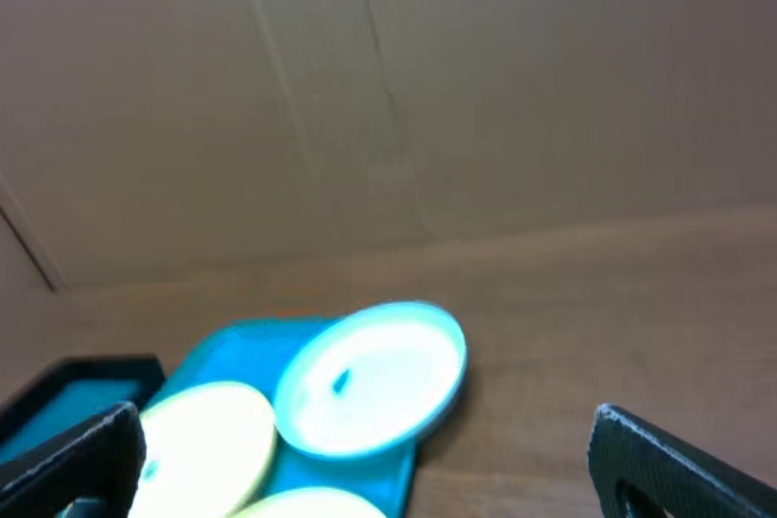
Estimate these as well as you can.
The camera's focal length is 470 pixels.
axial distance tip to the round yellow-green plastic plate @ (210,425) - 27.4 centimetres
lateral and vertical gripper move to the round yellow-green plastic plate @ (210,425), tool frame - 15.2 centimetres left; 26.8 centimetres down
